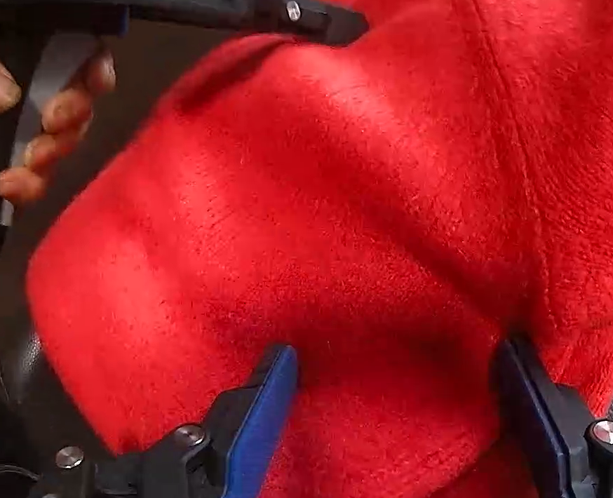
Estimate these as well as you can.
Tell me the distance from the camera to point (594, 301). No need to be exact.
About 9 cm
Give me the range from the camera to point (278, 407). No need to be exact.
About 10 cm
Let me know whether point (549, 256) is farther from the camera than 5 cm.
Yes
